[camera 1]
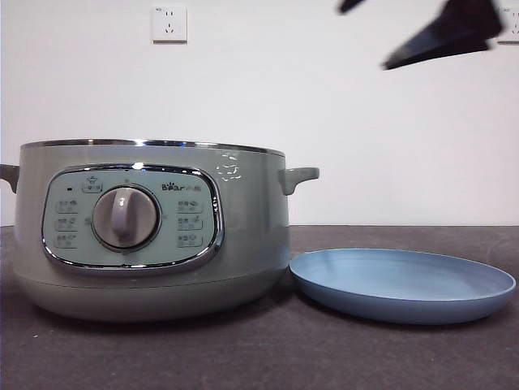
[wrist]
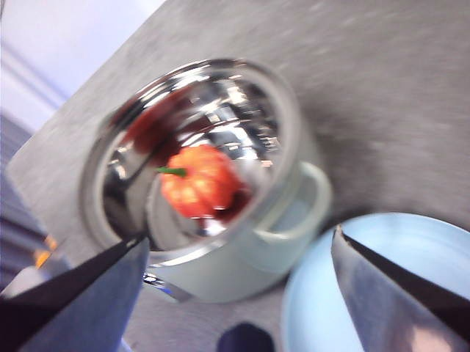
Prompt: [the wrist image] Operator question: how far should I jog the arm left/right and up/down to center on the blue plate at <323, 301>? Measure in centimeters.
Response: Right: 8.1 centimeters, down: 16.0 centimeters.

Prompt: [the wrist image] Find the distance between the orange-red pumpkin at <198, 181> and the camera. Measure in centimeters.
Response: About 33.5 centimeters.

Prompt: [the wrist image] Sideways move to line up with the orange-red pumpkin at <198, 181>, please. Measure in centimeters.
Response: Left: 4.2 centimeters.

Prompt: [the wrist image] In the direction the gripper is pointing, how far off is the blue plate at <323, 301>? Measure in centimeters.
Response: About 14.3 centimeters.

